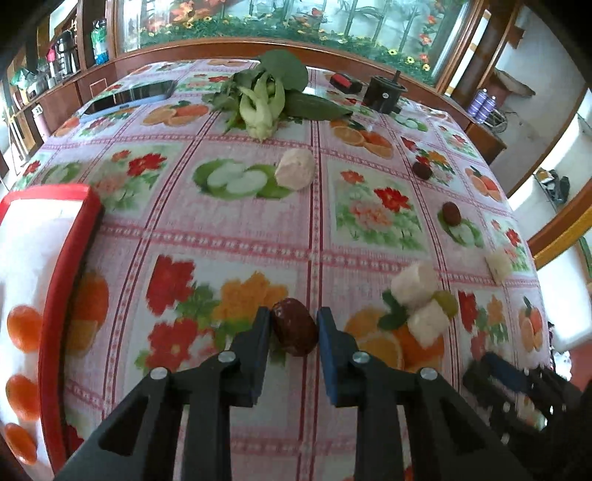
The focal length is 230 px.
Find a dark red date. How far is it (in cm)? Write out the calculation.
Position in the image: (295, 326)
Endpoints: (278, 301), (309, 353)
Size in the image = √((309 - 278)² + (353 - 301)²) = 61 px
Physical size ≈ 3.2 cm
Depth = focal length · physical size / size in the image = 230 · 3.2 / 61 = 12.1 cm
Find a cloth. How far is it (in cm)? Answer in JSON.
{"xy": [271, 219], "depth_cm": 16.3}
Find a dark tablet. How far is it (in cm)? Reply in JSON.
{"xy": [130, 96], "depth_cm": 22.5}
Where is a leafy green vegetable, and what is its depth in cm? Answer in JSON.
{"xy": [265, 98], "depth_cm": 19.7}
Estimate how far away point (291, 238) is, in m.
0.158
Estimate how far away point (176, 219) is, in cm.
15.0
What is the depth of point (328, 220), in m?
0.172
